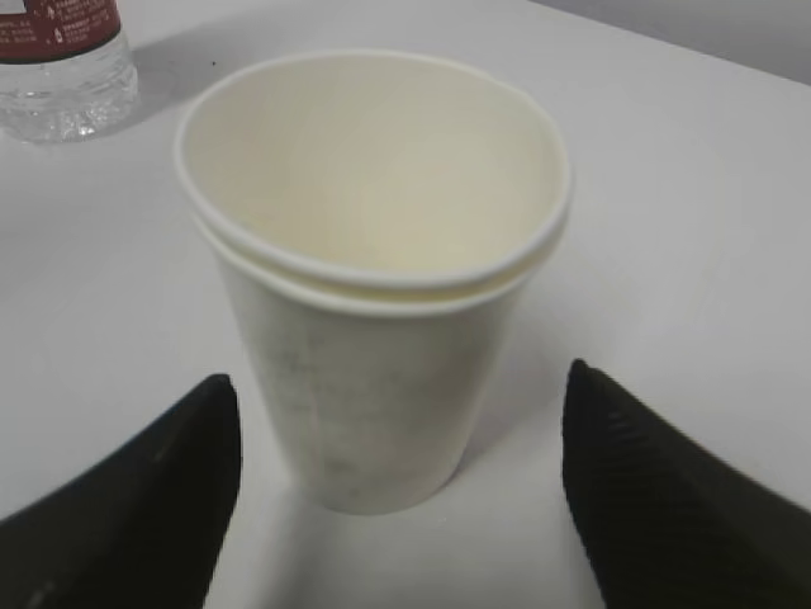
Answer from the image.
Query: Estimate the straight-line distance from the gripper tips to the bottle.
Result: 8.4 inches
